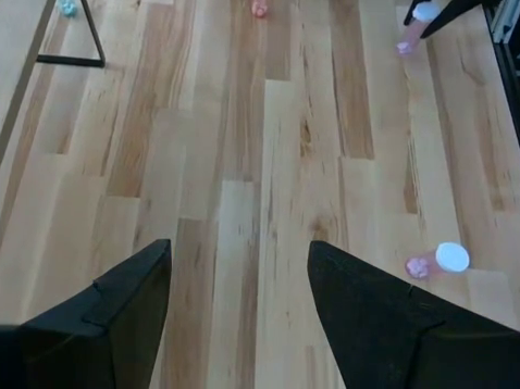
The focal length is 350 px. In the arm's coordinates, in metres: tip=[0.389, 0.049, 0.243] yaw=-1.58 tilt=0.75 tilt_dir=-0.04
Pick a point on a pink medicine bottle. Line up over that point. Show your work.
Pink medicine bottle: at (445, 260)
Spot straight below the gripper: (220, 317)
Offset right in the image ≈ 0.202 m
Offset up in the image ≈ 0.044 m
Image right, in the arm's axes = (cos(yaw), sin(yaw)) = (cos(-1.58), sin(-1.58)) = (-0.009, -1.000)
Image up, in the arm's axes = (-sin(yaw), cos(yaw)) = (1.000, -0.009)
Move = offset right × image right + offset up × image up = 0.202 × (-0.009, -1.000) + 0.044 × (1.000, -0.009) = (0.042, -0.202) m
Goal = tip + move = (0.389, 0.049) + (0.042, -0.202) = (0.431, -0.153) m
Distance to move = √(0.042² + (-0.202)²) = 0.206 m
Lined up already (within 0.02 m)? 0.206 ≥ 0.02, so no
